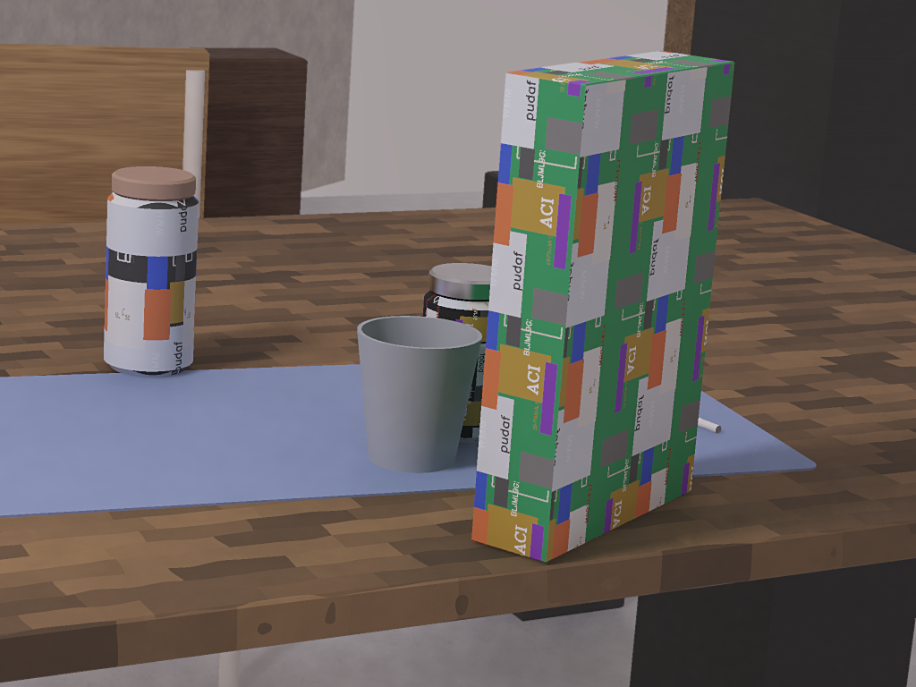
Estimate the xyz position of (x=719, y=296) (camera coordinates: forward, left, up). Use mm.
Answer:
(2004, -247, 44)

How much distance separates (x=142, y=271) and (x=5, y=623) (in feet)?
1.58

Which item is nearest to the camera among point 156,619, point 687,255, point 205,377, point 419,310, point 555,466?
point 156,619

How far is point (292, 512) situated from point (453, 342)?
19.3 centimetres

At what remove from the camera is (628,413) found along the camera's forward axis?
1.34 meters

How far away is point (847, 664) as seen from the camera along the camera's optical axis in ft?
8.93

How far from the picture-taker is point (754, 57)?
2.60m

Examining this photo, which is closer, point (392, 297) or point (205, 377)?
point (205, 377)

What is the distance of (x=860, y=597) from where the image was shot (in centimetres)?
270.0

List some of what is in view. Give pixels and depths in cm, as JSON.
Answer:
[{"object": "box", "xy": [598, 295], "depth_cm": 127.6}, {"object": "cup", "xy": [415, 389], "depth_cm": 141.3}]

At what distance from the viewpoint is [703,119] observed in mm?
1343

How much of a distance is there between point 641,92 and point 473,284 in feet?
0.83

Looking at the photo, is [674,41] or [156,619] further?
[674,41]

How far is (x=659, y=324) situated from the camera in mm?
1350

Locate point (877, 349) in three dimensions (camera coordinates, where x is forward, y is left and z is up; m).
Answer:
(1.853, -0.366, -0.005)

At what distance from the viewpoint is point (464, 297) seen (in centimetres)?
147.7

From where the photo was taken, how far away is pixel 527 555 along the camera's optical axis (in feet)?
4.25

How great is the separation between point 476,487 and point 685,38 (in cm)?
329.2
